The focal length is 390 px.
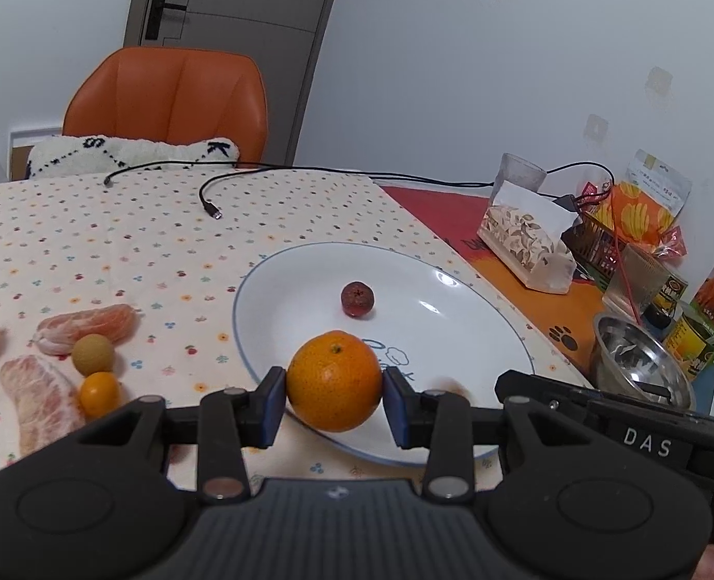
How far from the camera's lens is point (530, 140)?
833mm

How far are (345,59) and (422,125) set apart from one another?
1.877 feet

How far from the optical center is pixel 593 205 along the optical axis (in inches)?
26.35

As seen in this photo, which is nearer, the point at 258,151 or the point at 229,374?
the point at 229,374

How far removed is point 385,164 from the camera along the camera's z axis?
1287 mm

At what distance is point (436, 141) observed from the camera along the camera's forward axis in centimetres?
108.9

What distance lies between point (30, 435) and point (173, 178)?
1.257 feet

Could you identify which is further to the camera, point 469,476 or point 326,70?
point 326,70

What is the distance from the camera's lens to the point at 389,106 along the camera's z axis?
4.053ft

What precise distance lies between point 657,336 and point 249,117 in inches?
33.94

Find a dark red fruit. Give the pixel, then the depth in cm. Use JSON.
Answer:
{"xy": [358, 298], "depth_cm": 28.5}

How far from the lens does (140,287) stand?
25.8 centimetres

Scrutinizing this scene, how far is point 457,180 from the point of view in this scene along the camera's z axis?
1.044 m

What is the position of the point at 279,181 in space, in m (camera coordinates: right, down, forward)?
(-0.107, -0.150, 0.511)

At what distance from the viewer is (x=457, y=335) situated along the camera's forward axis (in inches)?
11.75

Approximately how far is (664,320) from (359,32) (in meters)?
1.442

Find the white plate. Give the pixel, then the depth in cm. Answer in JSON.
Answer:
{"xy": [474, 311], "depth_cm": 30.3}

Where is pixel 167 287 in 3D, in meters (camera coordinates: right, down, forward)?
(-0.144, -0.002, 0.269)

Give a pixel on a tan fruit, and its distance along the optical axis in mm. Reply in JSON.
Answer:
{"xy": [92, 353], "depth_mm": 175}

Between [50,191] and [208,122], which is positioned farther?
[208,122]
